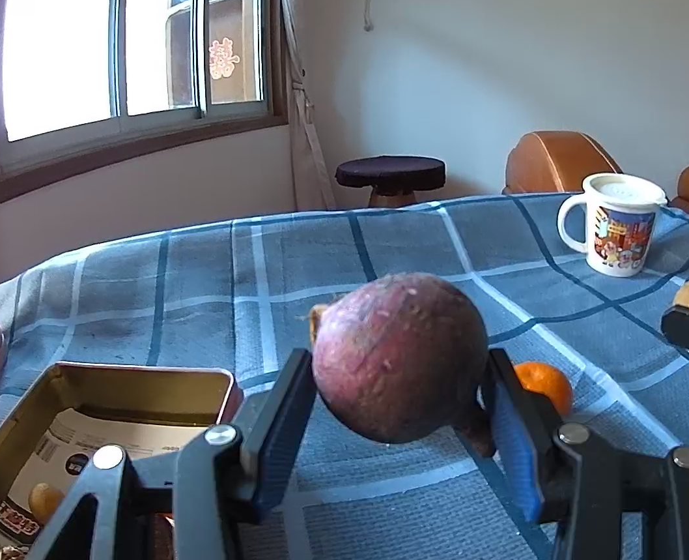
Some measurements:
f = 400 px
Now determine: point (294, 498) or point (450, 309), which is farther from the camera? Point (294, 498)
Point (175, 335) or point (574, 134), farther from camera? Point (574, 134)
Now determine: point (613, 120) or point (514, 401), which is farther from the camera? Point (613, 120)
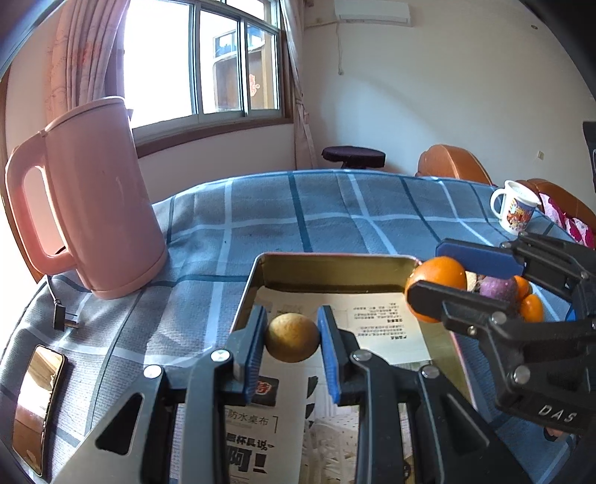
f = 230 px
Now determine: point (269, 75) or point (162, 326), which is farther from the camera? Point (269, 75)
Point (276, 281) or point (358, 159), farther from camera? Point (358, 159)
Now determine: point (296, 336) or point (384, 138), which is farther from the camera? Point (384, 138)
